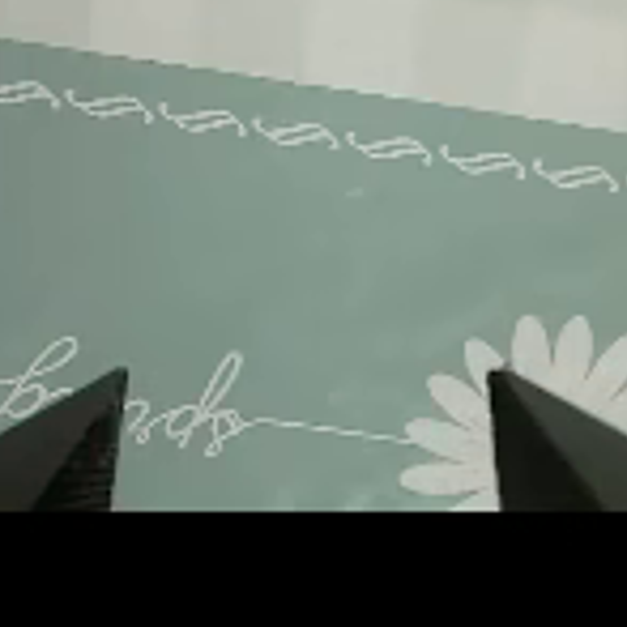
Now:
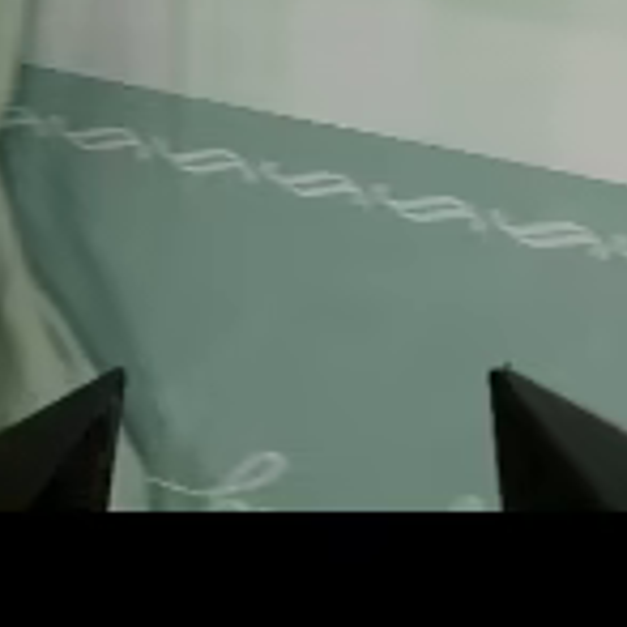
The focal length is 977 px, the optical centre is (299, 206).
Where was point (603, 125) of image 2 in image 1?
[331, 48]
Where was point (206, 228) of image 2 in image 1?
[20, 149]
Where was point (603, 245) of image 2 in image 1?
[338, 140]
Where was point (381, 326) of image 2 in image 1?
[171, 220]
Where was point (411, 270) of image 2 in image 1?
[193, 172]
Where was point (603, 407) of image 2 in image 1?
[347, 268]
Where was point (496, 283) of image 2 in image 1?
[260, 177]
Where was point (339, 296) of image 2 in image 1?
[135, 198]
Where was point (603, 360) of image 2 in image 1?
[344, 231]
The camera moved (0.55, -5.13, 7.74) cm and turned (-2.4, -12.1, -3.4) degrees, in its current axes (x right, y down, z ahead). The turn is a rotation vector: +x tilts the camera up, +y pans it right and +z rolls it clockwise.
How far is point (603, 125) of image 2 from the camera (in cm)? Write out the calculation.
Match in image 1: (331, 48)
Lens distortion: small
With the camera's turn undone = (331, 48) rotated by (2.4, 12.1, 3.4) degrees = (554, 9)
Shift in y = 9 − 125 = -116 px
Pixels from centre = 9 − 206 = -197 px
Depth = (focal length × move down − pixels from centre × move ahead) ÷ shift = (977 × (-5.13) − (-197) × 7.74) ÷ (-116) = (-5012.01 − (-1524.78)) ÷ (-116) = -3487.23 ÷ (-116) = 30.1 cm
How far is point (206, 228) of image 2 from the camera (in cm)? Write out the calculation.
Match in image 1: (20, 149)
Lens distortion: small
With the camera's turn undone = (20, 149) rotated by (2.4, 12.1, 3.4) degrees = (238, 101)
Shift in y = 101 − 228 = -127 px
Pixels from centre = 101 − 206 = -105 px
Depth = (focal length × move down − pixels from centre × move ahead) ÷ shift = (977 × (-5.13) − (-105) × 7.74) ÷ (-127) = (-5012.01 − (-812.7)) ÷ (-127) = -4199.31 ÷ (-127) = 33.1 cm
